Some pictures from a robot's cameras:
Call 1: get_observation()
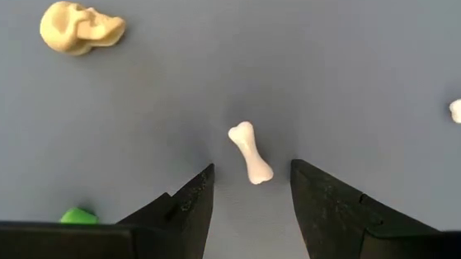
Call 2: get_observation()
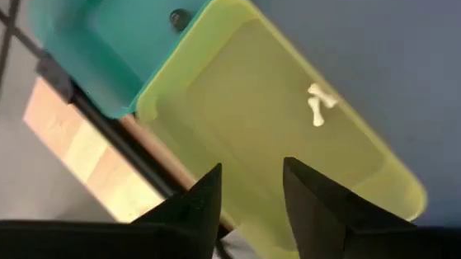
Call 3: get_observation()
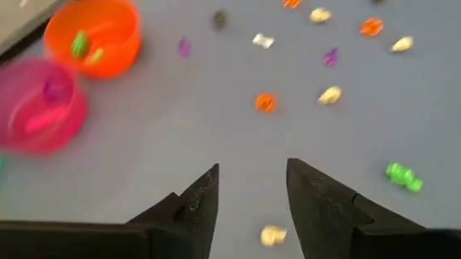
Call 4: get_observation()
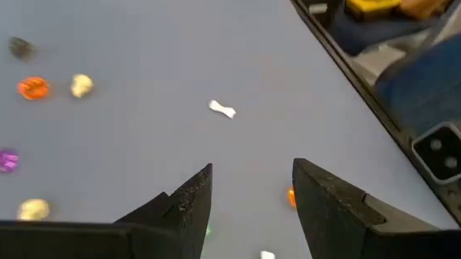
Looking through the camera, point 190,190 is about 7.5 cm away.
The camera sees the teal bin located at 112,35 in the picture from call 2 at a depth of 28.0 cm.
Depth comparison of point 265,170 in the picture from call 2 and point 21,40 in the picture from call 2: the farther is point 21,40 in the picture from call 2.
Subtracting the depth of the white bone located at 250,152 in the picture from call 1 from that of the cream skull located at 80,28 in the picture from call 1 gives -2.1 cm.
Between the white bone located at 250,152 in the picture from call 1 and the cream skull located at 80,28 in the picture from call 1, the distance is 7.0 cm.
